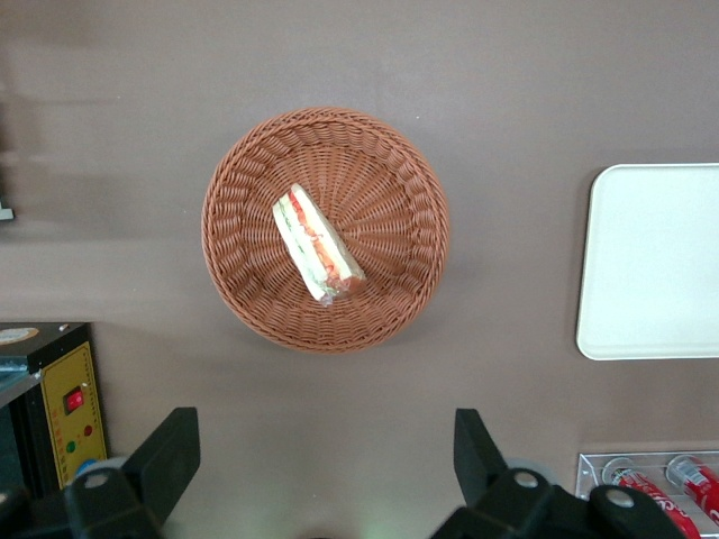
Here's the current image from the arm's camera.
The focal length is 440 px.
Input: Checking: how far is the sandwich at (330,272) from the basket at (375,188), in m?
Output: 0.148
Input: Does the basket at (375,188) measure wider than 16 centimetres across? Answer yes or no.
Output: yes
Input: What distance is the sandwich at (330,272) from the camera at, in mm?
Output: 456
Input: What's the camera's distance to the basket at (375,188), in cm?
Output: 54.7
